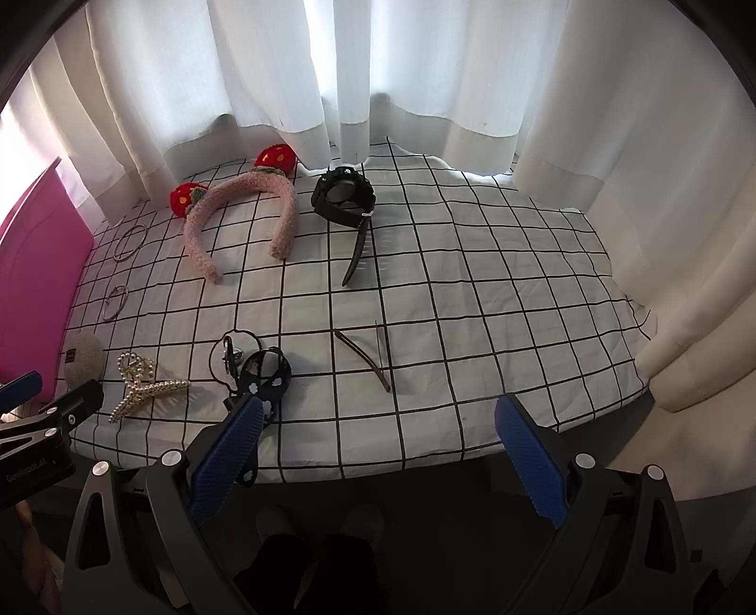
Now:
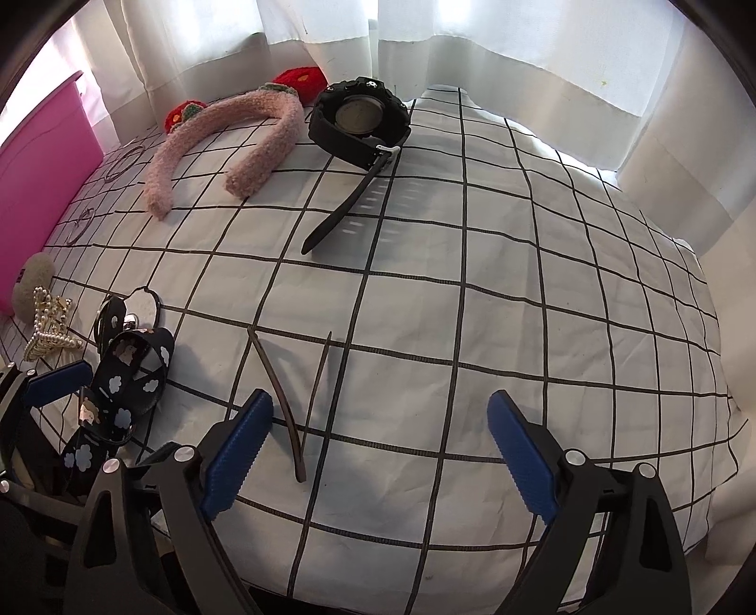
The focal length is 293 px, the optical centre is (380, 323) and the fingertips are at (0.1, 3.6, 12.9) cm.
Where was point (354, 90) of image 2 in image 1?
[338, 177]
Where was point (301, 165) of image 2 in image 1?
[311, 230]
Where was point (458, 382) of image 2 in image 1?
[441, 327]
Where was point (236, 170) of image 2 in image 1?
[277, 242]
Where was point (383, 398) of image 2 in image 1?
[410, 344]
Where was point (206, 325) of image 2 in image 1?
[299, 338]
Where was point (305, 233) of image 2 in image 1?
[340, 275]
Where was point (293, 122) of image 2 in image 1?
[295, 200]
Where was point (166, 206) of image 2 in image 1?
[219, 273]
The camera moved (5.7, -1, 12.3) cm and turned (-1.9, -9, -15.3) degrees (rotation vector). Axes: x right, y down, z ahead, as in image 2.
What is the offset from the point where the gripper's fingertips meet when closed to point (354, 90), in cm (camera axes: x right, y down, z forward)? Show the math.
In image 1: (338, 177)
Lens distortion: too large to triangulate
Depth ≈ 14.0 cm
Right of the camera ≈ -1.6 cm
Down from the camera ≈ -14.6 cm
From the fingertips = (right, down, depth) - fingertips = (-1.6, -14.6, 14.0) - (0.1, 3.6, 12.9) = (-1.7, -18.2, 1.1) cm
Between the fingers? no
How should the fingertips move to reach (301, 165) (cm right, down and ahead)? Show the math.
In image 1: (311, 230)
Lens distortion: too large to triangulate
Depth ≈ 17.6 cm
Right of the camera ≈ -5.4 cm
Down from the camera ≈ -10.9 cm
From the fingertips = (right, down, depth) - fingertips = (-5.4, -10.9, 17.6) - (0.1, 3.6, 12.9) = (-5.5, -14.5, 4.7) cm
Between the fingers? no
